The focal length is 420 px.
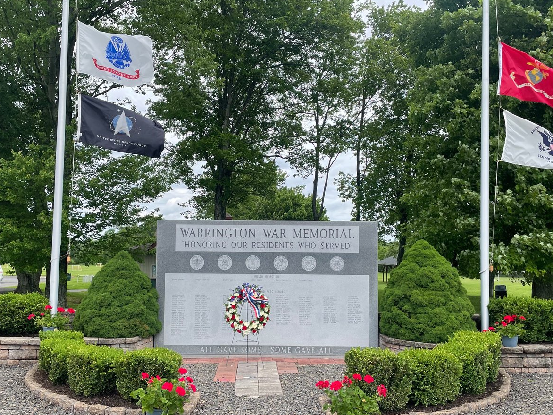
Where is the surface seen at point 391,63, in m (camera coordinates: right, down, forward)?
(5.61, -6.99, 20.87)

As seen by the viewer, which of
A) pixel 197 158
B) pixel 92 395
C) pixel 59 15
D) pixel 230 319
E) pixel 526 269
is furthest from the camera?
pixel 197 158

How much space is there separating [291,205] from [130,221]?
2440 cm

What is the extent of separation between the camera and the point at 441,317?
7.69 meters

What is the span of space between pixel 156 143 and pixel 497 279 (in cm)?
3905

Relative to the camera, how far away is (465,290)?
852 centimetres

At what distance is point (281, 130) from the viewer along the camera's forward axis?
20826 mm

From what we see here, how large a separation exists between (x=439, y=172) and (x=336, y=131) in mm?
9535

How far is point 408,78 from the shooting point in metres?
20.5

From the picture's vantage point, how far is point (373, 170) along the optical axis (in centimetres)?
2073

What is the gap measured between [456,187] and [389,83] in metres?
10.5

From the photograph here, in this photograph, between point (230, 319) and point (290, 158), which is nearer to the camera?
point (230, 319)

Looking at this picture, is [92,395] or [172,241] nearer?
[92,395]

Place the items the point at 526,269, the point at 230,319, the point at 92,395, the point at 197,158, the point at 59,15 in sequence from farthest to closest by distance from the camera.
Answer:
the point at 197,158 → the point at 59,15 → the point at 526,269 → the point at 230,319 → the point at 92,395

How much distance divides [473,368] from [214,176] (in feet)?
49.9

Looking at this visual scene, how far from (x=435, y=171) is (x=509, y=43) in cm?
396

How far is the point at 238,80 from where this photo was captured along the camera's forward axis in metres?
19.4

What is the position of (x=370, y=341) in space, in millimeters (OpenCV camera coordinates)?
(1953, 2806, 8611)

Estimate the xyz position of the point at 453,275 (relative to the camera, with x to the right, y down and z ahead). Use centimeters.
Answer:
(352, 136, 831)

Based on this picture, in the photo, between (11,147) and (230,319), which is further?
(11,147)

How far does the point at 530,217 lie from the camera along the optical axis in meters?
10.6

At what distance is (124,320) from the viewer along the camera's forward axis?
25.1 ft

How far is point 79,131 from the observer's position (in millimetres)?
7573
